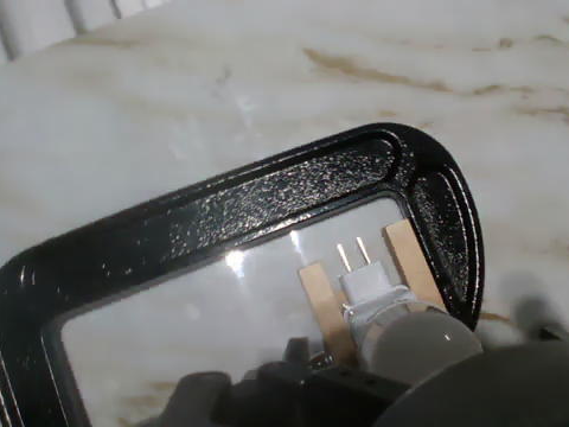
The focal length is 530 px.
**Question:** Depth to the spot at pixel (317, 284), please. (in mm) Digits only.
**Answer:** 306

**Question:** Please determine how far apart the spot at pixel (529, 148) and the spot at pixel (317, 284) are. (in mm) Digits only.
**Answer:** 161

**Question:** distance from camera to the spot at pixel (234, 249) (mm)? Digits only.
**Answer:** 319

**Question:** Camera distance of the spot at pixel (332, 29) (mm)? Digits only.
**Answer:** 341

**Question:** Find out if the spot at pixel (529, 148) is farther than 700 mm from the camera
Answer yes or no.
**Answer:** No.

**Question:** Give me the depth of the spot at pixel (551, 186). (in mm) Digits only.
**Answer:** 329

